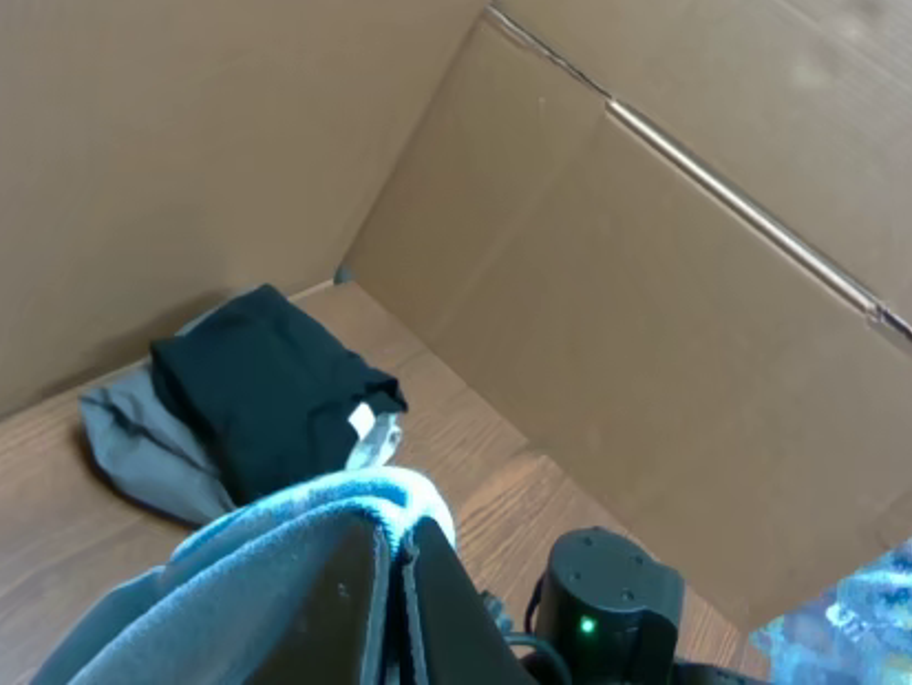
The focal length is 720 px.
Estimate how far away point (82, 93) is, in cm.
52.2
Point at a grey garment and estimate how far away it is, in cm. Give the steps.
Location: (146, 451)
Edges: (112, 482), (189, 431)
Size in pixels = √((189 − 112)² + (482 − 431)²) = 92 px
Actual size ≈ 8.8 cm
Distance from the camera = focal length × actual size / size in pixels = 720 × 8.8 / 92 = 68.9 cm
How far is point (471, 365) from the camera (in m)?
1.081
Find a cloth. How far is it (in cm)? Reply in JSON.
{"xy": [266, 385], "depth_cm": 68.0}
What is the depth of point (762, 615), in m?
0.938
